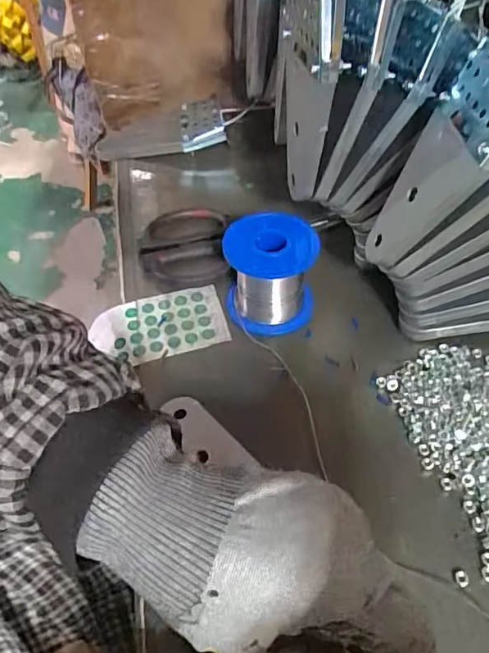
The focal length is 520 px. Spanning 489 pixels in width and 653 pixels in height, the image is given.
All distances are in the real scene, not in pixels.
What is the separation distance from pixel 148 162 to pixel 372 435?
0.358 meters

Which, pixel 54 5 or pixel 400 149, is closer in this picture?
pixel 400 149

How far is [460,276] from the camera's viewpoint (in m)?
0.335

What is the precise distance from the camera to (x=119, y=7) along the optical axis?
487 mm

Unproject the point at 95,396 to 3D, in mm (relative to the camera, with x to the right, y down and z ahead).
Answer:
(-65, 30, 229)

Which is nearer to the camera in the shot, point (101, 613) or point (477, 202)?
point (477, 202)

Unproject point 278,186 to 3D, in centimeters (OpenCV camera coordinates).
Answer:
(3.1, -13.0, 48.6)

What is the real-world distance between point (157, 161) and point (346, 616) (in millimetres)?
459

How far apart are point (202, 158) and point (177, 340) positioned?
0.736 ft

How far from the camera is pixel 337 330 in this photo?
0.393 m

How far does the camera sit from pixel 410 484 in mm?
314

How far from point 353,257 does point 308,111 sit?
0.142 m

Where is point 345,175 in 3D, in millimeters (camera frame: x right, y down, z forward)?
(67, -100, 348)

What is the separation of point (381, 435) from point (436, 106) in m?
0.202

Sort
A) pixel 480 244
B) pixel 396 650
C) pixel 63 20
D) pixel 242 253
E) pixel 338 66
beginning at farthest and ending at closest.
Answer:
pixel 63 20, pixel 242 253, pixel 480 244, pixel 338 66, pixel 396 650

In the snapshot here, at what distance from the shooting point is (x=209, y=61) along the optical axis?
0.525 metres

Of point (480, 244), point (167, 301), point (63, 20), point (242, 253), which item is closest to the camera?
point (480, 244)

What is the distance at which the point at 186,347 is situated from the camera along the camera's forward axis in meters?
0.383

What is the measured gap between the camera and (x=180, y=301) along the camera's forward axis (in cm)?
41.2

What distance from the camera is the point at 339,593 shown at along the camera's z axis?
0.180 metres

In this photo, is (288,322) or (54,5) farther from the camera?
(54,5)

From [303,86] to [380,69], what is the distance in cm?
4.9

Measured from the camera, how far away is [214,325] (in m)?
0.394
